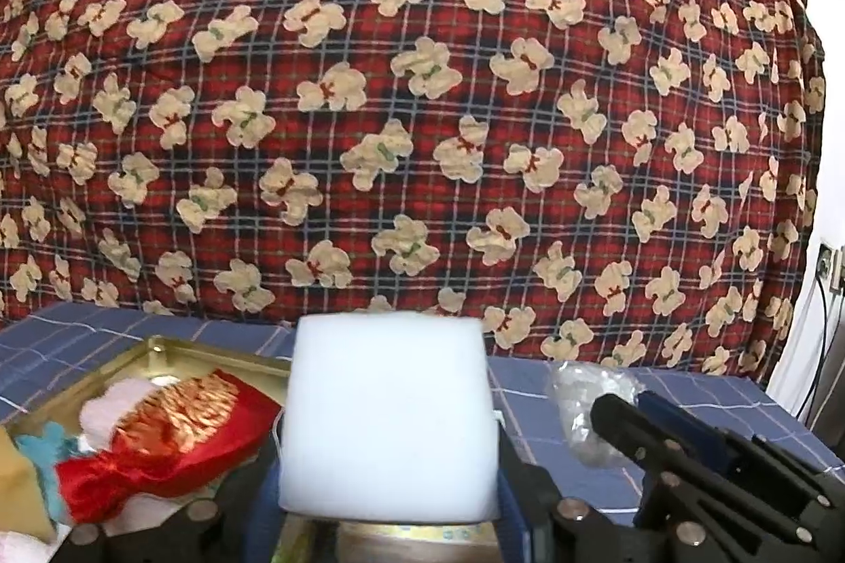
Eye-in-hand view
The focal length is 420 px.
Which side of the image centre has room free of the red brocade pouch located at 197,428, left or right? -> right
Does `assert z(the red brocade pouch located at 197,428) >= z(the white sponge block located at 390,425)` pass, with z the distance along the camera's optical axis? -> yes
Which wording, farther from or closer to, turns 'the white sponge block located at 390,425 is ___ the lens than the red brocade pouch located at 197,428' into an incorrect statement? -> farther from
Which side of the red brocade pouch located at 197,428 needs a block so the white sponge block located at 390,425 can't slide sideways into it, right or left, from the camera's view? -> right
